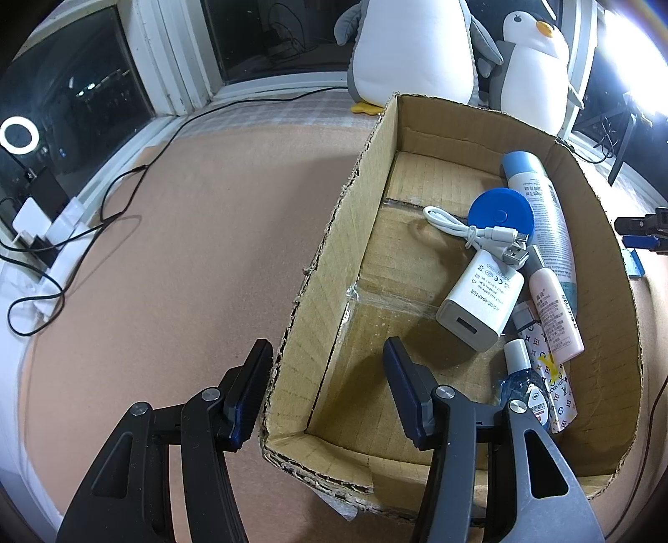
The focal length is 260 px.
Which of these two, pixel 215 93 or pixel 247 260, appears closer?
pixel 247 260

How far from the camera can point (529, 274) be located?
0.381 feet

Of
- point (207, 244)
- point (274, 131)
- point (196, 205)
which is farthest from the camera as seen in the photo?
point (274, 131)

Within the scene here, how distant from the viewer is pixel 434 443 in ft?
0.199

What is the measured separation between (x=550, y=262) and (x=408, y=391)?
13.1cm

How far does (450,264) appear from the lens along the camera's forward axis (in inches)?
5.99

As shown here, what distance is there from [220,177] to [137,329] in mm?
167

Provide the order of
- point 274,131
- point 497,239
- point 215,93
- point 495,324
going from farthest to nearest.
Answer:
point 215,93 > point 274,131 > point 497,239 > point 495,324

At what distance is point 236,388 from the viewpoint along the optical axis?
0.079 metres

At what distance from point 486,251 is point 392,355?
8.5cm

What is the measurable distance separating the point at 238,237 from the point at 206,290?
0.156 ft

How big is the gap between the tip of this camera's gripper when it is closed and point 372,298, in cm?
3.7

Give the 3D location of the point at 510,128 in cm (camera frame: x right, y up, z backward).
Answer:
(16.2, 13.4, -15.8)

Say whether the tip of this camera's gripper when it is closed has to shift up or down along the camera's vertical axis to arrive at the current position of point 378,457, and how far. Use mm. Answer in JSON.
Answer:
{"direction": "down", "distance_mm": 51}

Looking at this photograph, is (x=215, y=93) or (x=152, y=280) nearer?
(x=152, y=280)

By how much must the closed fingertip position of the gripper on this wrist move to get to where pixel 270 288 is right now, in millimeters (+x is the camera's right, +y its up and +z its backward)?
(-37, 28, -29)

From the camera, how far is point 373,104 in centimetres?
27.9

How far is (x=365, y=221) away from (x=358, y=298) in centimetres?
4.5

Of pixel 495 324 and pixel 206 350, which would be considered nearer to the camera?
pixel 495 324

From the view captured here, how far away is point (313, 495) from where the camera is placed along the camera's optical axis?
95mm

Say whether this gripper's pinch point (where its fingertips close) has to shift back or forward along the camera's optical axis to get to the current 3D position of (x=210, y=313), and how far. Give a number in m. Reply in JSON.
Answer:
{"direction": "forward", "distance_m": 0.024}

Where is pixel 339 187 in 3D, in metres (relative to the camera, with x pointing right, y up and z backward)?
(0.008, 0.075, -0.203)

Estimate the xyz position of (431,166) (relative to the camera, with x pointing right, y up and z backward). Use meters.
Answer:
(0.091, 0.100, -0.202)

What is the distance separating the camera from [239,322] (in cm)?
14.9

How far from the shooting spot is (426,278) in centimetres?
14.8

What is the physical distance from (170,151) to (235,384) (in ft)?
1.226

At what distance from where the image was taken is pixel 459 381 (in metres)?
0.114
